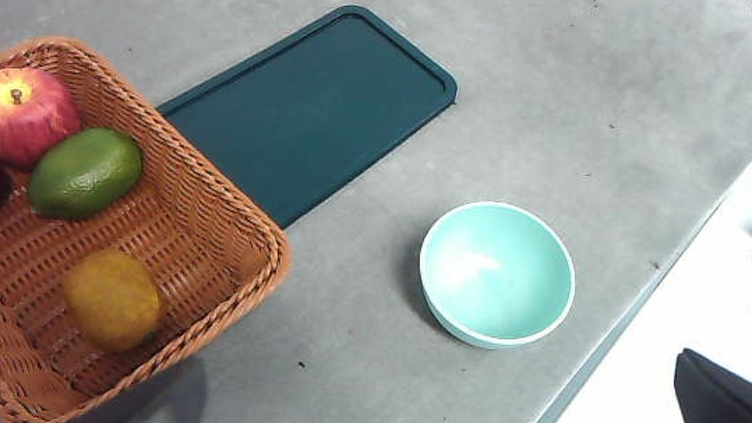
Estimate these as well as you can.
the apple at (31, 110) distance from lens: 453 mm
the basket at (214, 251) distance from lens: 487 mm
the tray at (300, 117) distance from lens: 585 mm
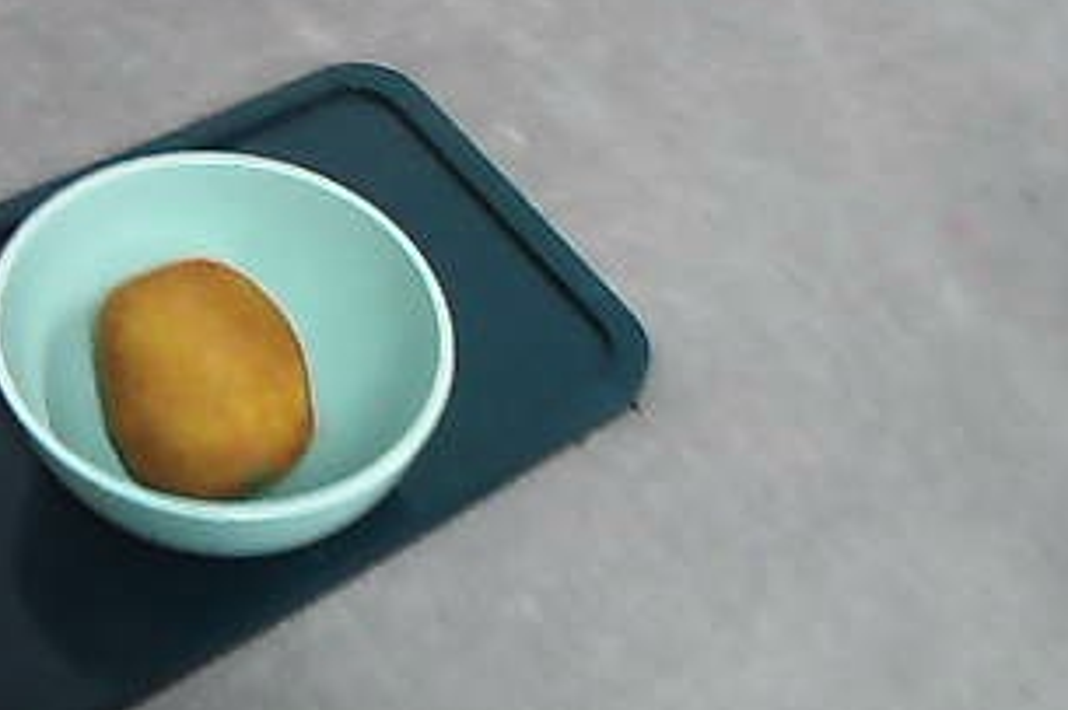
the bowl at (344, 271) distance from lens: 467 mm
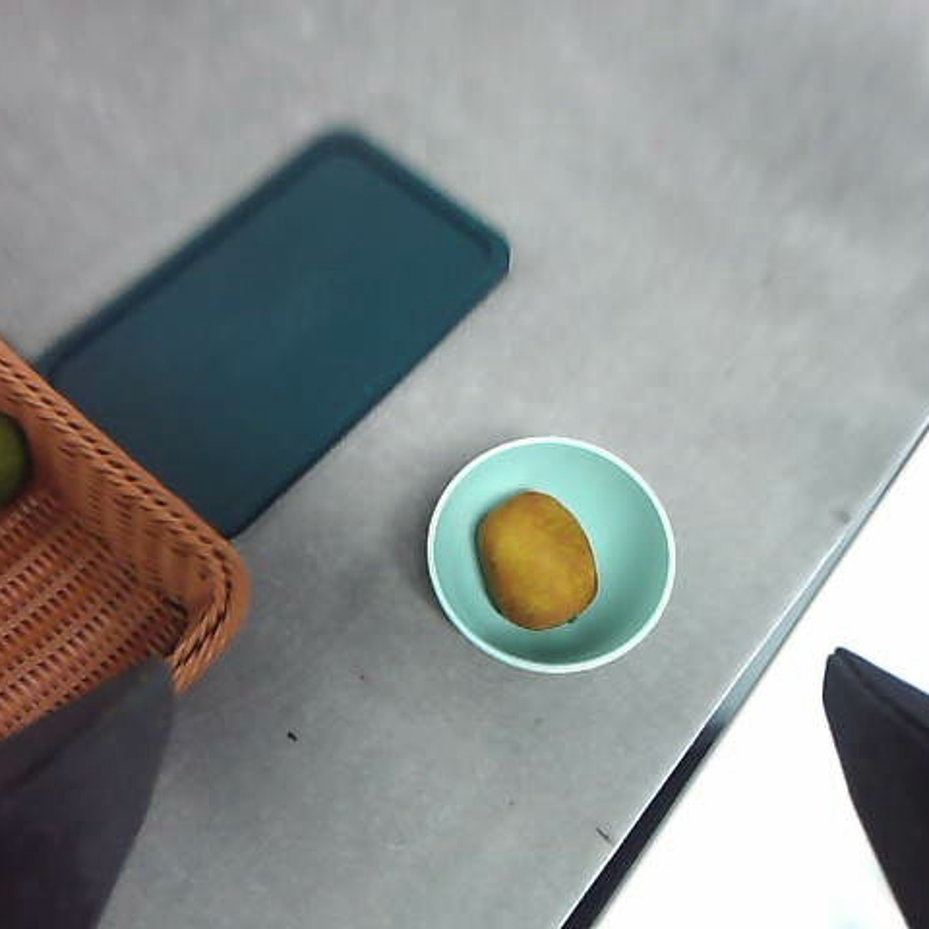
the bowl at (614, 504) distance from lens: 462 mm
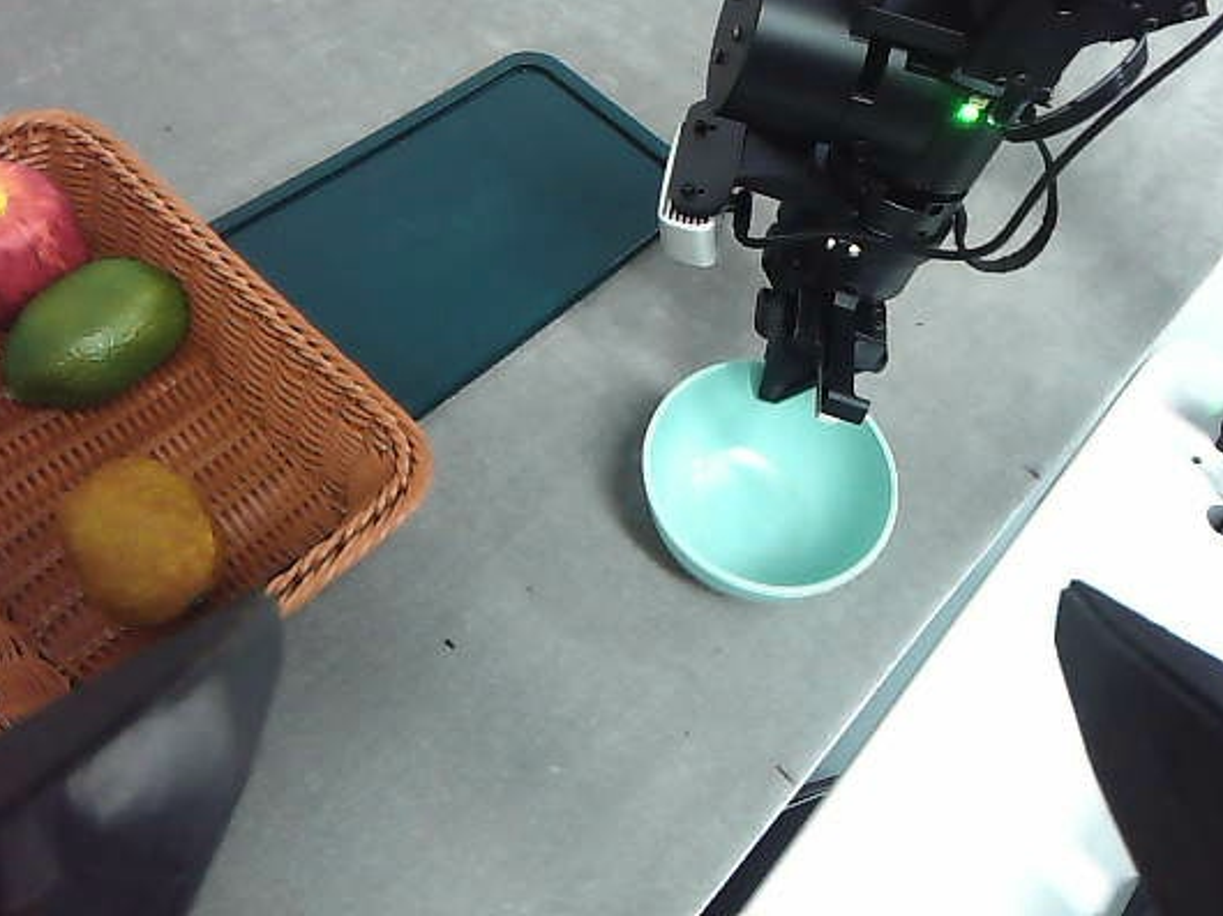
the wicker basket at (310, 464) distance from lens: 490 mm
